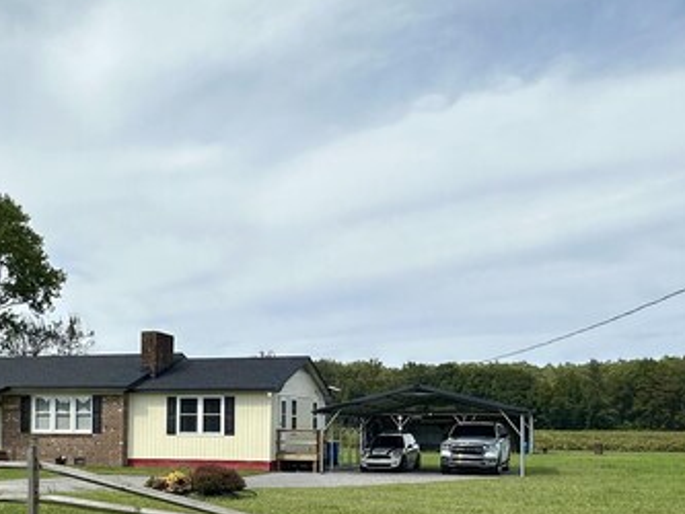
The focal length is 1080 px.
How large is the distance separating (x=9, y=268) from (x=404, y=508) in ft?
134

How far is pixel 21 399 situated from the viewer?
35.3 m

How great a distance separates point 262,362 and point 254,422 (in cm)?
288

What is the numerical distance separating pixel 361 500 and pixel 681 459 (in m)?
31.3

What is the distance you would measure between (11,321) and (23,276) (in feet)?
9.42

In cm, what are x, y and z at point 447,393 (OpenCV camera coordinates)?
(303, 397, 3152)

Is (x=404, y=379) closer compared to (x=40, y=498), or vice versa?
(x=40, y=498)

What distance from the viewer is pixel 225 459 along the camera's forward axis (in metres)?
33.1

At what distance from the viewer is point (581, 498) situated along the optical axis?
1994cm

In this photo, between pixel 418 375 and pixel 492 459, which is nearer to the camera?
pixel 492 459

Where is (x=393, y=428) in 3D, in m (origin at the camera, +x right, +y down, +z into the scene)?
(1.71, 5.78, 36.40)

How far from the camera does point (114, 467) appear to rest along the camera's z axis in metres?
32.8

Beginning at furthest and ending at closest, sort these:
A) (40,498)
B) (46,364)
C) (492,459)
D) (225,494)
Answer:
1. (46,364)
2. (492,459)
3. (225,494)
4. (40,498)

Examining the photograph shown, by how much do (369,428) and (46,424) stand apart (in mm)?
10654

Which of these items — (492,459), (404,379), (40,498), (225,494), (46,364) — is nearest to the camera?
(40,498)

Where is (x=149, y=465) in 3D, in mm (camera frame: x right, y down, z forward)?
(-6048, 6534, 33338)

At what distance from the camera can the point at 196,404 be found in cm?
3374

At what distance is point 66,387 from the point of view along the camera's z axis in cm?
3462

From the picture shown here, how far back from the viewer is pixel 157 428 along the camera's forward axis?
33.8m

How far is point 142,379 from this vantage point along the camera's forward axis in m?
34.5

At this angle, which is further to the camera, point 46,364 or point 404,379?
point 404,379

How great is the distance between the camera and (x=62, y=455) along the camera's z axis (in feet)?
113

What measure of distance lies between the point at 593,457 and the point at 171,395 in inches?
869
